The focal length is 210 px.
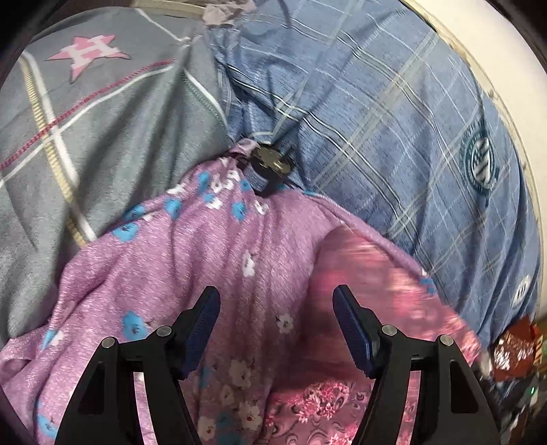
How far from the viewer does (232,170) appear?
0.900ft

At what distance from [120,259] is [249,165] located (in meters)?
0.22

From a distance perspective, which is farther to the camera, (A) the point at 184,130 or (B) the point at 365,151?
(B) the point at 365,151

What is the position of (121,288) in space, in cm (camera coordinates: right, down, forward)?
(-12.1, 4.3, 12.8)

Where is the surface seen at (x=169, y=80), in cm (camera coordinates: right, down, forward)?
(-12.0, -17.1, 16.8)

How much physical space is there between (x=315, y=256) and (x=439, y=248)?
283 millimetres

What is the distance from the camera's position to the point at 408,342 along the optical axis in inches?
2.47

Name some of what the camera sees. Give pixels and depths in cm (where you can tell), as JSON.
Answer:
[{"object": "white wall", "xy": [495, 41]}, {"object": "pink floral garment", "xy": [328, 403]}, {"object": "purple garment", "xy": [212, 246], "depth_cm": 19.6}, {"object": "grey quilt", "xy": [102, 119]}, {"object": "blue plaid blanket", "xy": [392, 119], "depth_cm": 26.7}]

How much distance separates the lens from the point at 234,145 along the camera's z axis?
300 millimetres

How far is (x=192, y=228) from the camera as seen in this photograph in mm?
191

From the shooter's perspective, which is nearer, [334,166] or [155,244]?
[155,244]

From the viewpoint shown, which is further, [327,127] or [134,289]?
[327,127]

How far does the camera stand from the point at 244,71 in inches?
10.13

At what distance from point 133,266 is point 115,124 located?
127 millimetres

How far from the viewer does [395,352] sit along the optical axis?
5.9cm

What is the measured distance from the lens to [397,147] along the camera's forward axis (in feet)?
0.92

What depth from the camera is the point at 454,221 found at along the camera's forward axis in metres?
0.31

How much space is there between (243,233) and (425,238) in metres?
0.33
